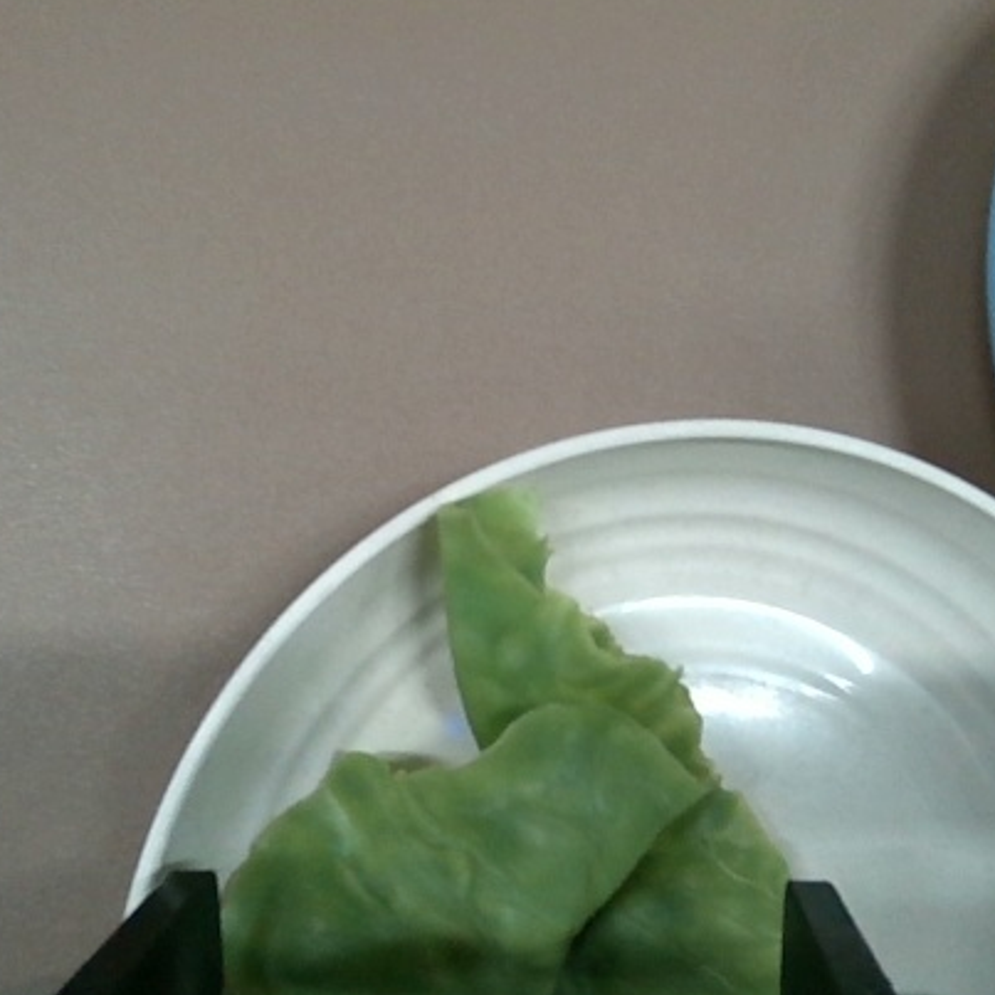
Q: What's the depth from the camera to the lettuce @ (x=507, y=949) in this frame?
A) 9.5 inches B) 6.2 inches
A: B) 6.2 inches
